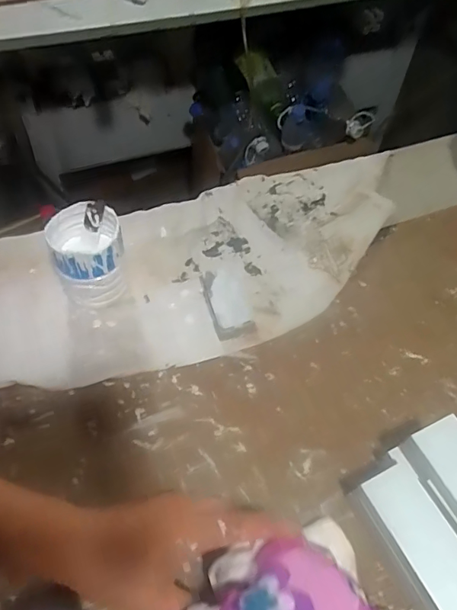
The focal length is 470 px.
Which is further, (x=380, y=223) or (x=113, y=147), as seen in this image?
(x=113, y=147)

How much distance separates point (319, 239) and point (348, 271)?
0.050 m

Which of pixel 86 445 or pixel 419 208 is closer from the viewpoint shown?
pixel 86 445

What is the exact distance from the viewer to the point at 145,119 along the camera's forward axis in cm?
136.7

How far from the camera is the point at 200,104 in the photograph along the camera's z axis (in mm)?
1345

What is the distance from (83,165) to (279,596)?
153.1 cm

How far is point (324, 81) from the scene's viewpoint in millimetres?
1214

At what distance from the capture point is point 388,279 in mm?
500

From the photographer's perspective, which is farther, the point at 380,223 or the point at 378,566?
the point at 380,223

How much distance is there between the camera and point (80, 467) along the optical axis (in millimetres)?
383

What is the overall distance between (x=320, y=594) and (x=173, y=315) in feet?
0.895

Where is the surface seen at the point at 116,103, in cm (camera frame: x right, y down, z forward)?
(-30.6, -55.2, 129.9)

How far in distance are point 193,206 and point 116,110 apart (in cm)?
93.8

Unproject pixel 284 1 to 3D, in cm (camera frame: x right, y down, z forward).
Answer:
(10.6, -57.7, 90.1)

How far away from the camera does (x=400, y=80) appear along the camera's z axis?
155.8cm

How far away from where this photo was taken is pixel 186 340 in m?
0.446

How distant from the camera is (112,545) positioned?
0.997 feet

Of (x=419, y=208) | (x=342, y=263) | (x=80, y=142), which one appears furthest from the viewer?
(x=80, y=142)

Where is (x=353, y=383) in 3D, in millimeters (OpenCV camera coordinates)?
(115, 71, 433)

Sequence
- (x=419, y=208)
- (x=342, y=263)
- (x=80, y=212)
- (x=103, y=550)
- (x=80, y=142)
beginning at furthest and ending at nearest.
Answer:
(x=80, y=142) → (x=419, y=208) → (x=342, y=263) → (x=80, y=212) → (x=103, y=550)

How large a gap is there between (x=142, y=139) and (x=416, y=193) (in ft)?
3.438

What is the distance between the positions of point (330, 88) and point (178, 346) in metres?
1.039

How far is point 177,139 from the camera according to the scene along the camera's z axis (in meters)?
1.463
